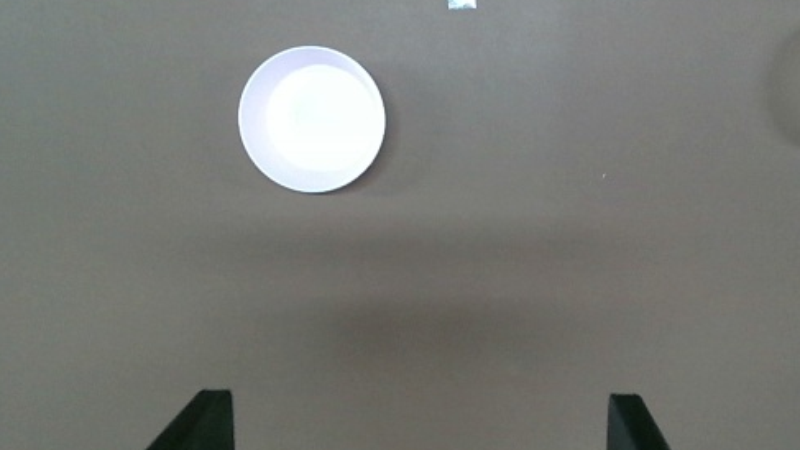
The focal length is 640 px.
The fingertips will meet the white bowl at column 311, row 102 after a gripper-frame move of 12.5 centimeters left, 8.3 centimeters up and 40.7 centimeters forward.
